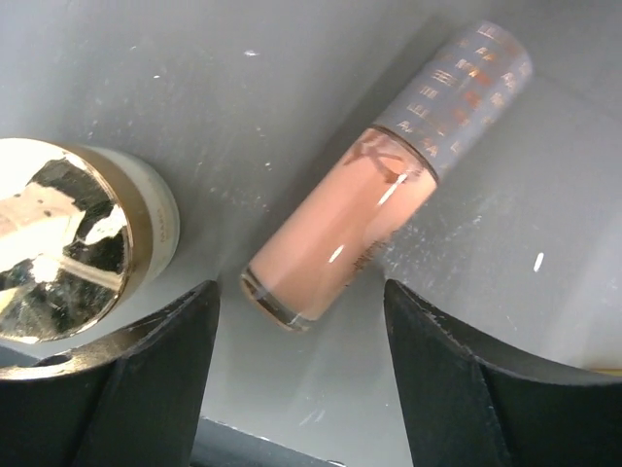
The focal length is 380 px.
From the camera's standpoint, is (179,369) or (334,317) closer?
(179,369)

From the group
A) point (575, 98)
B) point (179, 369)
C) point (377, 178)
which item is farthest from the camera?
point (575, 98)

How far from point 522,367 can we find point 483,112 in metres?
0.08

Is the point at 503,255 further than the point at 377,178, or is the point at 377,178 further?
the point at 503,255

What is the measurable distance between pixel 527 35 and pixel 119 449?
0.18 metres

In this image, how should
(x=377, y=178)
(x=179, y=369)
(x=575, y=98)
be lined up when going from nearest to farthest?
(x=179, y=369)
(x=377, y=178)
(x=575, y=98)

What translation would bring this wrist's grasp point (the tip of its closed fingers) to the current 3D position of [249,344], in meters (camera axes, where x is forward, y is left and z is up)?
(0.008, 0.022, -0.024)

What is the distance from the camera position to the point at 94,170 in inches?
3.92

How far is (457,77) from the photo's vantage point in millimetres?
126

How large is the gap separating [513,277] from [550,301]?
0.068 feet

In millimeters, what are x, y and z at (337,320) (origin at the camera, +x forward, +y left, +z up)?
(158, -11, -35)

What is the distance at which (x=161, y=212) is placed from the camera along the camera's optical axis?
0.418ft

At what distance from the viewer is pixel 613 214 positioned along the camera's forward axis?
158 mm

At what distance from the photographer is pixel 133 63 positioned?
13.7 centimetres

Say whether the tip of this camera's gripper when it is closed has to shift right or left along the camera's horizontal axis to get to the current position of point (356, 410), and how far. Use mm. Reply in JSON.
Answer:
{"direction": "right", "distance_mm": 23}

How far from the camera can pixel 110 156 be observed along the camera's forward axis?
0.12 m

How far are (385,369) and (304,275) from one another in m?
0.07

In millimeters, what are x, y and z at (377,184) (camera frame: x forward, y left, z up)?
(122, -21, 17)

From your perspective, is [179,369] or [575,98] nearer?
[179,369]

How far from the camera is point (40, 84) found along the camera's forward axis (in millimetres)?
136

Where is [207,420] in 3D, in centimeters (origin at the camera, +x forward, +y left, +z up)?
(16.2, 4.4, -7.9)

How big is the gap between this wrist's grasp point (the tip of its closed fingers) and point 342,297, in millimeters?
19

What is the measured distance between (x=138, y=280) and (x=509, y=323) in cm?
14.8

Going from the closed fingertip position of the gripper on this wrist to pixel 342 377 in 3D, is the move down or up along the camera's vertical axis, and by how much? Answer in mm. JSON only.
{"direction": "down", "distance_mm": 40}

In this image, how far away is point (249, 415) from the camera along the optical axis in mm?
162

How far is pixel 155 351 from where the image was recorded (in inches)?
3.32
